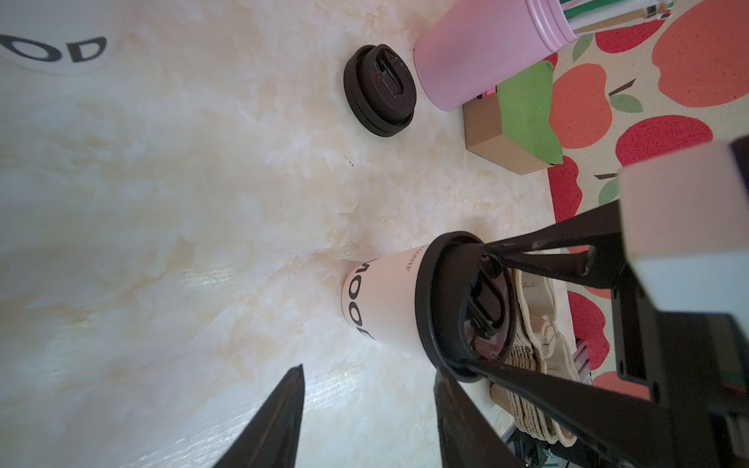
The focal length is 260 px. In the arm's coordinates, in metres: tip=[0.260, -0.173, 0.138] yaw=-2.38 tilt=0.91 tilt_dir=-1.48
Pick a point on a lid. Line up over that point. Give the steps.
Lid: at (378, 82)
Where the gripper would land: (260, 331)
Offset right in the picture ≈ 0.087 m
Offset up in the picture ≈ 0.217 m
Picture right, in the arm's axes = (cos(yaw), sin(yaw)) = (cos(-2.38), sin(-2.38)) = (-0.724, -0.690)
Picture up, in the arm's axes = (-sin(yaw), cos(yaw)) = (0.690, -0.724)
Move = offset right × picture right + offset up × picture up = 0.087 × (-0.724, -0.690) + 0.217 × (0.690, -0.724) = (0.087, -0.217) m
Target = tip + move = (0.260, -0.173) + (0.087, -0.217) = (0.347, -0.390) m
Length of the move = √(0.087² + (-0.217)²) = 0.234 m
Already lined up (within 0.02 m)? 0.234 ≥ 0.02, so no
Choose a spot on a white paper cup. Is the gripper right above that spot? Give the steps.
White paper cup: at (58, 36)
Where the gripper would land: (260, 331)
Offset right in the picture ≈ -0.113 m
Offset up in the picture ≈ 0.138 m
Picture right, in the arm's axes = (cos(yaw), sin(yaw)) = (cos(-2.38), sin(-2.38)) = (-0.724, -0.690)
Picture up, in the arm's axes = (-sin(yaw), cos(yaw)) = (0.690, -0.724)
Move = offset right × picture right + offset up × picture up = -0.113 × (-0.724, -0.690) + 0.138 × (0.690, -0.724) = (0.177, -0.022) m
Target = tip + move = (0.260, -0.173) + (0.177, -0.022) = (0.437, -0.195) m
Length of the move = √(0.177² + (-0.022)²) = 0.178 m
Lined up (within 0.02 m)? 0.178 ≥ 0.02, so no
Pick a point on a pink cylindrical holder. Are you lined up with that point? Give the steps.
Pink cylindrical holder: at (490, 38)
Where the gripper would land: (260, 331)
Offset right in the picture ≈ 0.189 m
Offset up in the picture ≈ 0.278 m
Picture right, in the arm's axes = (cos(yaw), sin(yaw)) = (cos(-2.38), sin(-2.38)) = (-0.724, -0.690)
Picture up, in the arm's axes = (-sin(yaw), cos(yaw)) = (0.690, -0.724)
Move = offset right × picture right + offset up × picture up = 0.189 × (-0.724, -0.690) + 0.278 × (0.690, -0.724) = (0.055, -0.332) m
Target = tip + move = (0.260, -0.173) + (0.055, -0.332) = (0.315, -0.505) m
Length of the move = √(0.055² + (-0.332)²) = 0.337 m
Lined up (within 0.02 m)? 0.337 ≥ 0.02, so no
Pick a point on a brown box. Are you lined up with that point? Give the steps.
Brown box: at (487, 142)
Where the gripper would land: (260, 331)
Offset right in the picture ≈ 0.297 m
Offset up in the picture ≈ 0.226 m
Picture right, in the arm's axes = (cos(yaw), sin(yaw)) = (cos(-2.38), sin(-2.38)) = (-0.724, -0.690)
Picture up, in the arm's axes = (-sin(yaw), cos(yaw)) = (0.690, -0.724)
Move = offset right × picture right + offset up × picture up = 0.297 × (-0.724, -0.690) + 0.226 × (0.690, -0.724) = (-0.059, -0.369) m
Target = tip + move = (0.260, -0.173) + (-0.059, -0.369) = (0.201, -0.542) m
Length of the move = √((-0.059)² + (-0.369)²) = 0.374 m
Lined up (within 0.02 m)? 0.374 ≥ 0.02, so no
